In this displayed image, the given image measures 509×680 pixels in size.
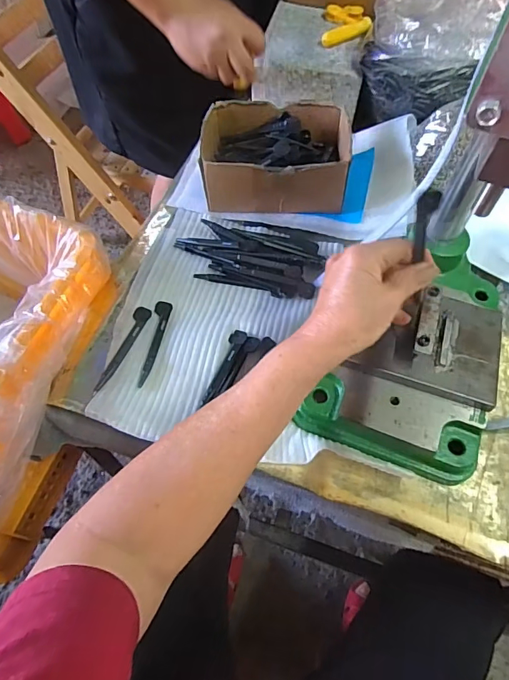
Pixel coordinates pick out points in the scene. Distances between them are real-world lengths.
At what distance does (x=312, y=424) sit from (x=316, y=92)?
1.435 feet

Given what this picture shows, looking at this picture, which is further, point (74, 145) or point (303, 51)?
point (74, 145)

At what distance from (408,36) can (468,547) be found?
0.514m

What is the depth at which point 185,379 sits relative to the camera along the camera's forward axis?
42.0 centimetres

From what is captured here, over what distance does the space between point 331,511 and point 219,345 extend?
180 mm

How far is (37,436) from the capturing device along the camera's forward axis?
16.02 inches

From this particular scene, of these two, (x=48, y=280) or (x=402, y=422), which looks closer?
(x=402, y=422)

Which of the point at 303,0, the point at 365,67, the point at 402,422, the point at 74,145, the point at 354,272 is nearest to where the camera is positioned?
the point at 354,272

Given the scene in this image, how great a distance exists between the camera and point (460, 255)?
0.456 meters

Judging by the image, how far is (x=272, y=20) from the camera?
609mm

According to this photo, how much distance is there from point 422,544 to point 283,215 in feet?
1.180

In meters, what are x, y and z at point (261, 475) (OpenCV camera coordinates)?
(0.006, 0.118, 0.391)

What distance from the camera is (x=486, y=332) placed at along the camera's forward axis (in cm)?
40.6

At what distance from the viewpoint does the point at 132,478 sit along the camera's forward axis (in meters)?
0.280

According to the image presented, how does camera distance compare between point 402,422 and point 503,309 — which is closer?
point 402,422

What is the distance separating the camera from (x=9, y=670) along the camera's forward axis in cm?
19.4

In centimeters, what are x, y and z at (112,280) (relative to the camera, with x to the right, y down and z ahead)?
(-15.3, -6.4, 48.6)

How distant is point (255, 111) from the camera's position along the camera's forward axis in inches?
21.05

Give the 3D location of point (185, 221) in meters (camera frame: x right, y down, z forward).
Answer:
(-0.080, -0.137, 0.522)

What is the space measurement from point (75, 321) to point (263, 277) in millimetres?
197

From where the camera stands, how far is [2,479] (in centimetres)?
38.6

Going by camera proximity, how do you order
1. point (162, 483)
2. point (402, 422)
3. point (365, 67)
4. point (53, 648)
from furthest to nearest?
point (365, 67)
point (402, 422)
point (162, 483)
point (53, 648)

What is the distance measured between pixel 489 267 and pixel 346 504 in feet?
0.962
